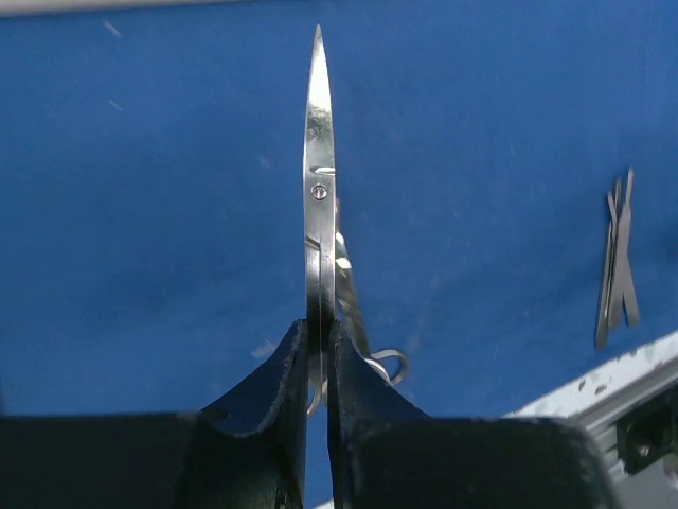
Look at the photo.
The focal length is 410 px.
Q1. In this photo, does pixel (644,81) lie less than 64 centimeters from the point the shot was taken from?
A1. Yes.

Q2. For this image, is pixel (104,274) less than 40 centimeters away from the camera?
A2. Yes.

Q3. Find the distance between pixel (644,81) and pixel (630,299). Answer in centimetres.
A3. 15.9 centimeters.

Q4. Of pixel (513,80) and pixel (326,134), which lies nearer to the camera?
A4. Pixel (326,134).

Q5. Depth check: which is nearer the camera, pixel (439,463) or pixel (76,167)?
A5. Pixel (439,463).

